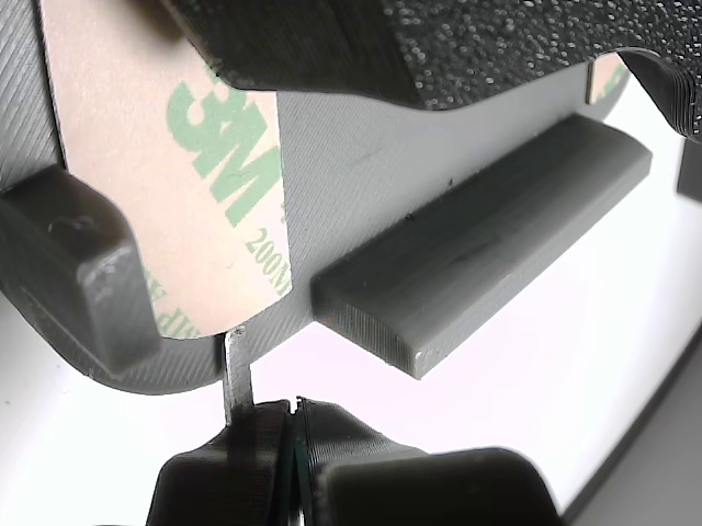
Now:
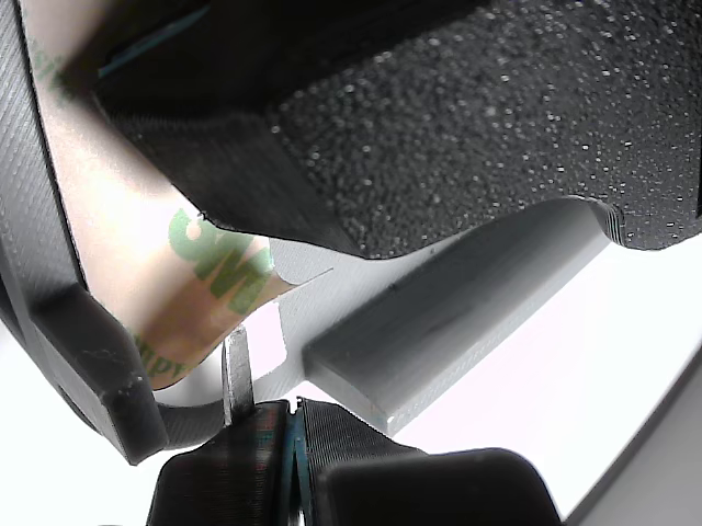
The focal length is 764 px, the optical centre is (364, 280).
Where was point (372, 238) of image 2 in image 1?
[431, 74]
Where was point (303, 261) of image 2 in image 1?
[316, 170]
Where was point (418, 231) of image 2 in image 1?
[484, 71]
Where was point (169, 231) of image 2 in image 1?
[167, 110]
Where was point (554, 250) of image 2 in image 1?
[581, 186]
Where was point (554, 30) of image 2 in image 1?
out of view
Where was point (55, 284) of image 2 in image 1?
[28, 164]
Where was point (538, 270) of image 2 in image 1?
[566, 204]
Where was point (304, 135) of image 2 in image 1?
out of view
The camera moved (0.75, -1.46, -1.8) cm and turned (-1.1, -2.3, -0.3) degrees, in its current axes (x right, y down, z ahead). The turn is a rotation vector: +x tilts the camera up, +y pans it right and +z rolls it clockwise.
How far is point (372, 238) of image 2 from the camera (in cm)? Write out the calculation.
Same point in image 1: (431, 74)
Lens distortion: too large to triangulate
Depth by eye ≈ 8.1 cm
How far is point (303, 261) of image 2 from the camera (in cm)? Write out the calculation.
Same point in image 1: (316, 170)
Lens distortion: small
With the camera's turn undone = (316, 170) rotated by (1.1, 2.3, 0.3) degrees = (347, 155)
Parallax in y = 155 − 261 = -106 px
Pixels from centre = 155 − 280 = -125 px
Depth = (focal length × move down − pixels from centre × move ahead) / parallax = (764 × (-1.46) − (-125) × (-1.8)) / (-106) = (-1115.44 − 225) / (-106) = -1340.44 / (-106) = 12.6 cm
